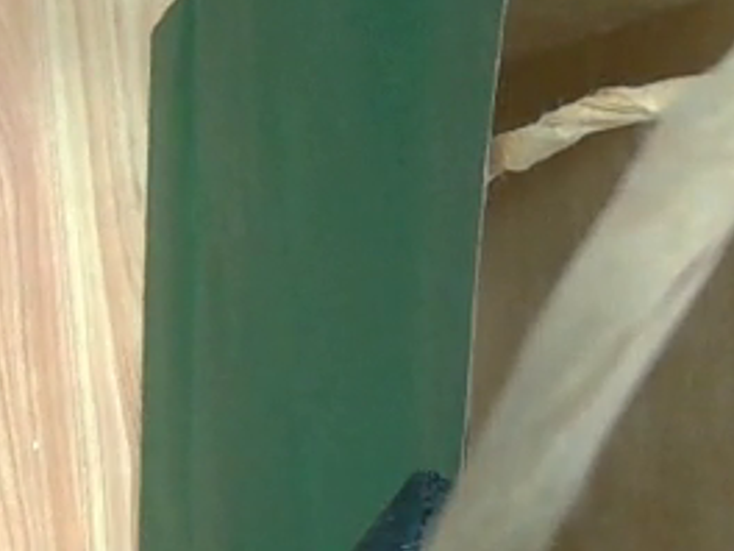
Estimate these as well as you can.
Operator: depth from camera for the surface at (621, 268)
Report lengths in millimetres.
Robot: That's 80 millimetres.
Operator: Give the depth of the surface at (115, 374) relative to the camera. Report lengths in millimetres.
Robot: Depth: 396 millimetres.
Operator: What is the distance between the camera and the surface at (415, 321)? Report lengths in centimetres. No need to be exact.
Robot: I'd estimate 16 centimetres.
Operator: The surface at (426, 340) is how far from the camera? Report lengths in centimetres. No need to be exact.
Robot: 16 centimetres from the camera.
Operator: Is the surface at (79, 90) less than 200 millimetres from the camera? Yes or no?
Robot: No
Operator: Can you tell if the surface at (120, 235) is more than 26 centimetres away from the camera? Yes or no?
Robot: Yes
